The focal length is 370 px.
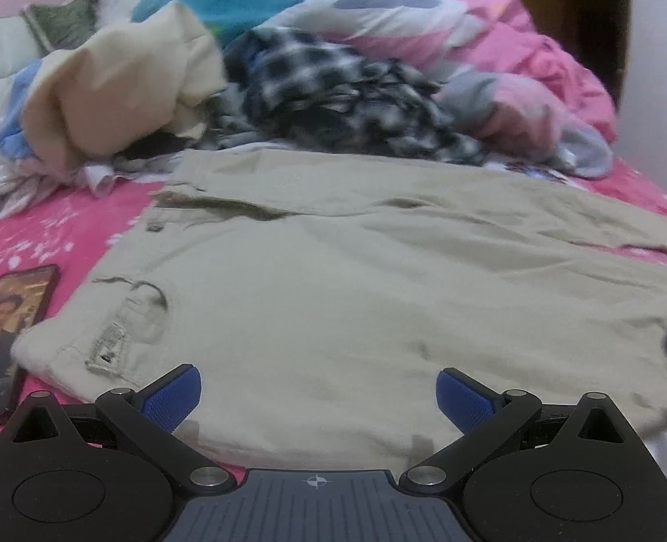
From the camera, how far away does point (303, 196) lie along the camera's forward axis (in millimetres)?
365

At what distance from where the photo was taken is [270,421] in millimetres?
167

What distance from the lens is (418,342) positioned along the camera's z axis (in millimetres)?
220

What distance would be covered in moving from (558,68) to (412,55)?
59.6 centimetres

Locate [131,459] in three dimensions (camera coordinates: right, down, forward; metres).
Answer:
(-0.040, 0.037, 0.058)

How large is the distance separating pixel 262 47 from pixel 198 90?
13.1 centimetres

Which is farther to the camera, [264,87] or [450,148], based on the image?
[450,148]

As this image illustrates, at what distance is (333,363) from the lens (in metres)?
0.20

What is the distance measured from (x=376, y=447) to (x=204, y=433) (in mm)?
83

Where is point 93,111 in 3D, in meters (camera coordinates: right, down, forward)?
(-0.308, -0.211, 0.369)

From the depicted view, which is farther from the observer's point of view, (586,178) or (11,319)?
(586,178)

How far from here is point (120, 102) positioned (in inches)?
14.87

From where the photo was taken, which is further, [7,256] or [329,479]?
[7,256]

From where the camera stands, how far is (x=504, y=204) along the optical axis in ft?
1.35

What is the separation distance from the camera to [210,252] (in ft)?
0.92

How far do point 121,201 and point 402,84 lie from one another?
43.8 centimetres

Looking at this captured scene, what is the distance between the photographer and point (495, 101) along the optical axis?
0.53 meters

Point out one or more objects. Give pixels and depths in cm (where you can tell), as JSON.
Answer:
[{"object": "phone", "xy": [3, 344]}, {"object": "pink sheet", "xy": [71, 236], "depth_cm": 31.2}, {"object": "black-and-white checked shirt", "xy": [342, 98], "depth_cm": 49.1}, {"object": "pink quilt", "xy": [514, 59], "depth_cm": 72.7}, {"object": "tan garment", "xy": [121, 93], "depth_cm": 36.9}]
